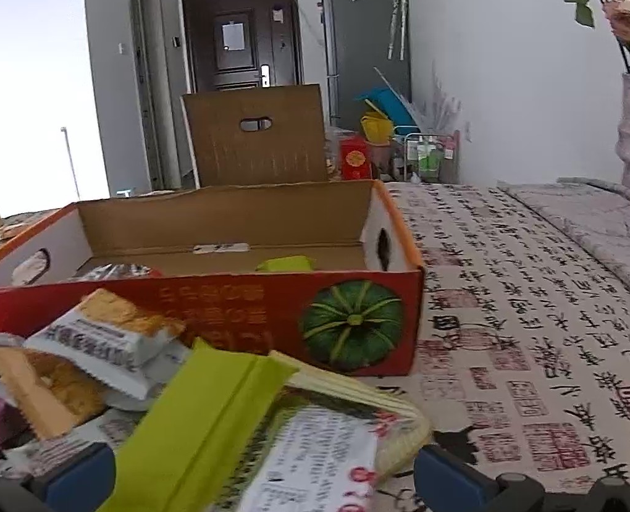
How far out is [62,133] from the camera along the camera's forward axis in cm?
256.9

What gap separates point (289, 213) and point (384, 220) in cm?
11.9

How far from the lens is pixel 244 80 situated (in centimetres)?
457.0

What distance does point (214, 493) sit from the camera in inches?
5.82

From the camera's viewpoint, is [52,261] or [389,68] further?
[389,68]

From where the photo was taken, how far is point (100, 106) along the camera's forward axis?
2620 mm

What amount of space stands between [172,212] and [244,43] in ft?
14.982

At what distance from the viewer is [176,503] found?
131 mm

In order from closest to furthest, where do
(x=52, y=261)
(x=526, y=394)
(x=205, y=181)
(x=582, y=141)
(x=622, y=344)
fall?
(x=526, y=394)
(x=622, y=344)
(x=52, y=261)
(x=582, y=141)
(x=205, y=181)

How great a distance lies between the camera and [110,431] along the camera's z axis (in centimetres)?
18.2

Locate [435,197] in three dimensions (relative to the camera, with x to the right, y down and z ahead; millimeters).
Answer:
(180, -90, 670)

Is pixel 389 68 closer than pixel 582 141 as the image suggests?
No

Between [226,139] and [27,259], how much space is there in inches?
36.76

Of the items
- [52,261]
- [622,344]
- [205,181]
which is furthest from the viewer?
[205,181]

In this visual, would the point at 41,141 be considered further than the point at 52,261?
Yes

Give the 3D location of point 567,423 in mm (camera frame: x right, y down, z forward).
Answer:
(147, 87, 221)

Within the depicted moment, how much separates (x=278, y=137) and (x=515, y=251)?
0.930m

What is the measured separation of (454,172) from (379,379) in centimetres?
198.7

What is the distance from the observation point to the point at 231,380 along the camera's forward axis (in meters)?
0.186

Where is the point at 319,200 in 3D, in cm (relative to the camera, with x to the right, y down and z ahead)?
(0.4, -5.5, 45.7)

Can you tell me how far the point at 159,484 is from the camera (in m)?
0.135

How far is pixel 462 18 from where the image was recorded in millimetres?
1756

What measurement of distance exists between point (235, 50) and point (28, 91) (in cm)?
247.9
